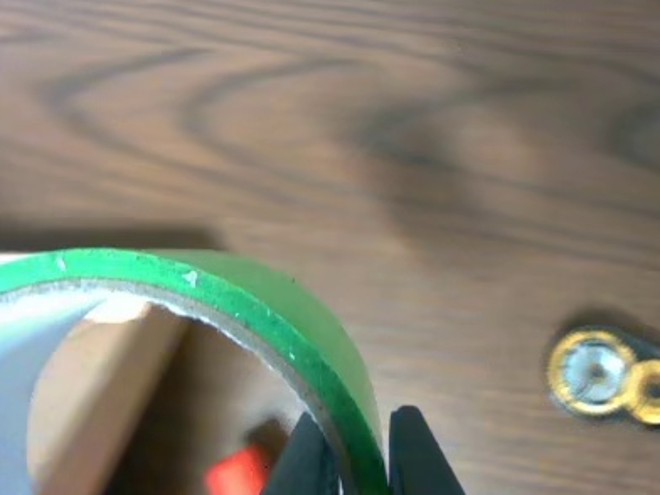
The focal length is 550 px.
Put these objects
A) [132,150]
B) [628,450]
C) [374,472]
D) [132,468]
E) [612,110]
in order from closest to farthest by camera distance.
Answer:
[374,472] → [628,450] → [612,110] → [132,468] → [132,150]

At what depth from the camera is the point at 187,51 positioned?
0.341 m

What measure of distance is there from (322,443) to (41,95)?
35.7cm

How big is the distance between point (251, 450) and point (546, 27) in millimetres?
275

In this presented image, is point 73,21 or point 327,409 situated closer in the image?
point 327,409

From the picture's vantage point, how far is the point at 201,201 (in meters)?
0.324

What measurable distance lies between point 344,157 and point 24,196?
0.661 feet

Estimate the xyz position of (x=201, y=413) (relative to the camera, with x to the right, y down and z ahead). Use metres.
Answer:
(-0.070, 0.091, 0.306)

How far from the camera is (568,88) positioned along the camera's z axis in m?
0.288

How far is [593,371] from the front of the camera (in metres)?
0.255

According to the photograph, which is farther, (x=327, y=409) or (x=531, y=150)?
(x=531, y=150)

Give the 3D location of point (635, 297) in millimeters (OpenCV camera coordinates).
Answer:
(156, 25, 265)

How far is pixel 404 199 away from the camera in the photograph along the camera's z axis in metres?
0.299

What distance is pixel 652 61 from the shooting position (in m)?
0.280

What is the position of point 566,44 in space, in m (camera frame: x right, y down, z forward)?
(0.131, -0.112, 0.291)

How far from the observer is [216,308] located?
0.262 ft

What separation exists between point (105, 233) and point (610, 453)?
30.2 cm

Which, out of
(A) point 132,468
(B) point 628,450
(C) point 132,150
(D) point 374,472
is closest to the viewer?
(D) point 374,472

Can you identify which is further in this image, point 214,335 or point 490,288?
point 214,335

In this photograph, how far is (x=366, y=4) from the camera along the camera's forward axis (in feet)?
1.051

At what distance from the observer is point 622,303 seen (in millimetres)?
266

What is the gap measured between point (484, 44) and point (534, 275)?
0.435 ft

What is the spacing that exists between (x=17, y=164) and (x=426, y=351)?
0.907ft
